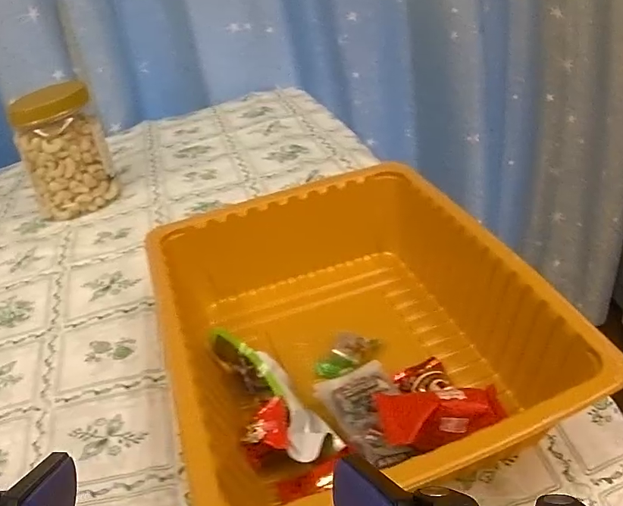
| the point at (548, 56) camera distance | 108.5 centimeters |
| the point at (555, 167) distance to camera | 122.3 centimeters |
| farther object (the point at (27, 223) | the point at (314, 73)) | The point at (314, 73) |
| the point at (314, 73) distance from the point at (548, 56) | 52.7 centimeters |
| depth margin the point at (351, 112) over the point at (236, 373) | 68.7 centimeters |
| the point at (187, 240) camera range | 41.2 centimeters |
